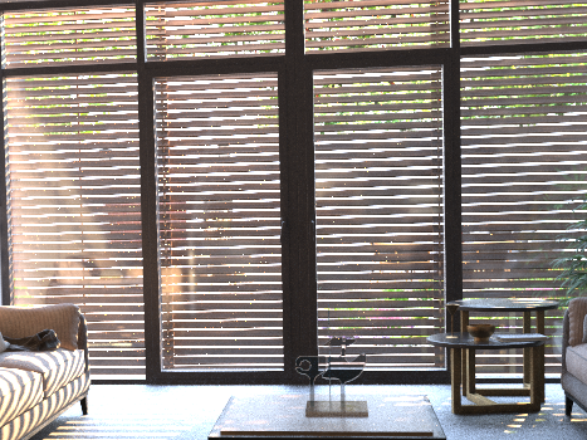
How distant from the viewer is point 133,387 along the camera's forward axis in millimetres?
8149

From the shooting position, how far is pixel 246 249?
8.35 meters

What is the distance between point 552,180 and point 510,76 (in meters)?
0.80

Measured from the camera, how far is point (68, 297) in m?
8.41

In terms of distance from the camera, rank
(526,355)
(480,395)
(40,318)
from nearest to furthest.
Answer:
(40,318), (480,395), (526,355)

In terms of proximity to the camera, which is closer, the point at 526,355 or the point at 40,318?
the point at 40,318

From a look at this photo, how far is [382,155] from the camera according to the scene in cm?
830

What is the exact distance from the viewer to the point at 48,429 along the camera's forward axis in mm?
6600

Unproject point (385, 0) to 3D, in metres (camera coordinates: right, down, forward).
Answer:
(0.65, -1.58, 8.29)

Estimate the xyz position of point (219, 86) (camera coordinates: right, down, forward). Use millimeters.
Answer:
(-556, -995, 8337)

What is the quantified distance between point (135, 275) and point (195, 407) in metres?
1.47

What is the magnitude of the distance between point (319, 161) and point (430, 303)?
1320 millimetres

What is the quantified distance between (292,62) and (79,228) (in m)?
2.02

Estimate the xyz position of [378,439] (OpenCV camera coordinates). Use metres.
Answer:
(0.37, 0.96, 4.91)

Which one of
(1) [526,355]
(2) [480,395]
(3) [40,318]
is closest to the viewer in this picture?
(3) [40,318]

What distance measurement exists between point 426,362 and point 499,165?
1523 millimetres

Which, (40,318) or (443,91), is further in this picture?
(443,91)

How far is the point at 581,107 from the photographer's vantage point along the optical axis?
8234 mm

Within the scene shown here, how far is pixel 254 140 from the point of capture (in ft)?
27.3

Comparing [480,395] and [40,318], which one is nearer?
[40,318]

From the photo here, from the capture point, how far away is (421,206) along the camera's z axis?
829 centimetres

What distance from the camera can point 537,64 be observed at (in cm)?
824

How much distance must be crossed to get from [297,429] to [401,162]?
361 cm
